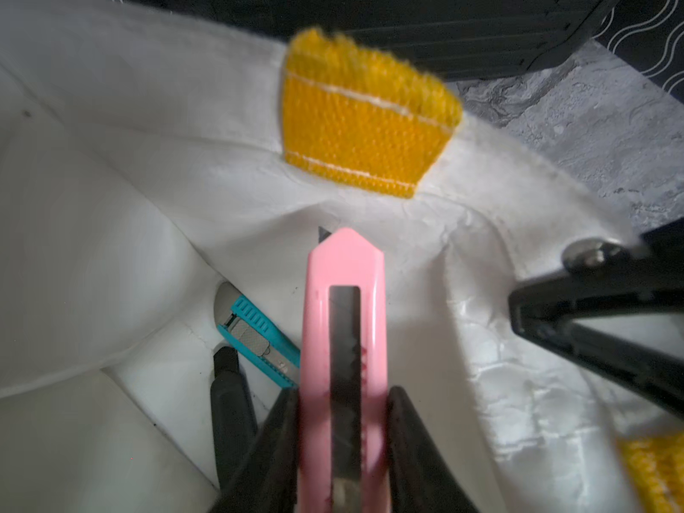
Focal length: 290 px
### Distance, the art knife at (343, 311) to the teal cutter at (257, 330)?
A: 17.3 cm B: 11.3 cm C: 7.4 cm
A: 17.3 cm

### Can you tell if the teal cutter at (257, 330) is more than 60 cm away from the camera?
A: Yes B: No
B: No

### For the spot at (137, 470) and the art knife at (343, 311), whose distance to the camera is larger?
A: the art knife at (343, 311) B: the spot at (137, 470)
B: the spot at (137, 470)

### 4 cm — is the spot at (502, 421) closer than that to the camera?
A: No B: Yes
A: No

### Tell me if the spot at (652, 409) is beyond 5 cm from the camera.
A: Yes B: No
A: Yes

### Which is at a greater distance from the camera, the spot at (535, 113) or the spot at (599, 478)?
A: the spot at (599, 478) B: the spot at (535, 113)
B: the spot at (535, 113)

